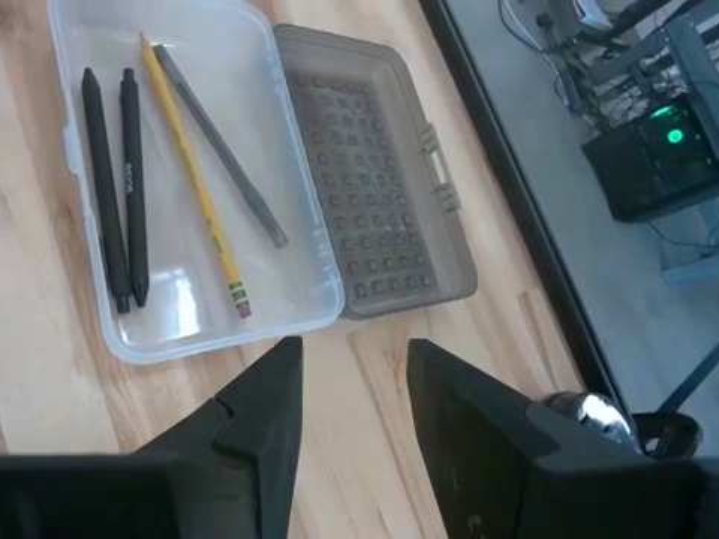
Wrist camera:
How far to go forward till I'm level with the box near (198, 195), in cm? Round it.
Estimated 19 cm.
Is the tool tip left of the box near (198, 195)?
No.
